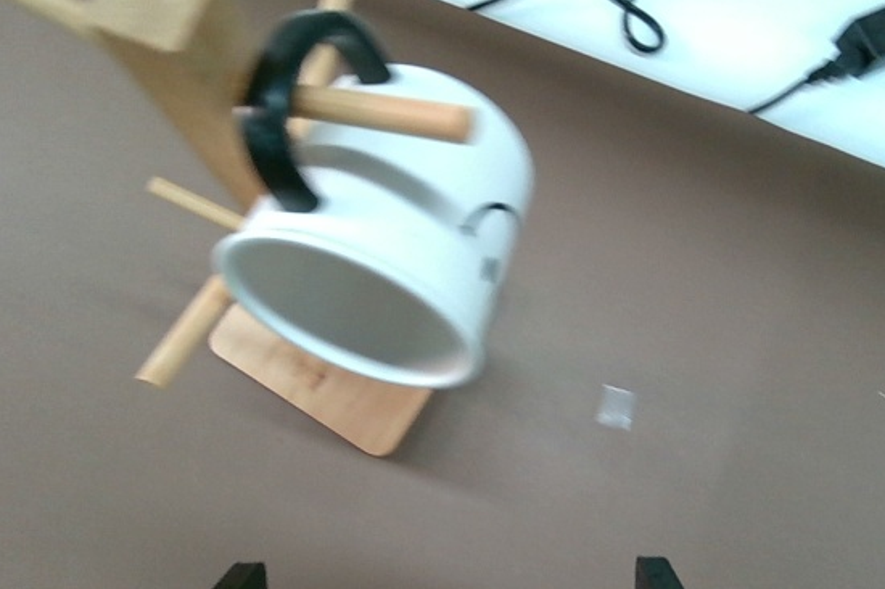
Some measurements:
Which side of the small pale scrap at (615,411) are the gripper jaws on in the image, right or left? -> Left
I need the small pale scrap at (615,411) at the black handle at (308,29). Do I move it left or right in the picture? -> Left
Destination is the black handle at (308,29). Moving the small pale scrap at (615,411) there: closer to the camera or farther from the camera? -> Closer
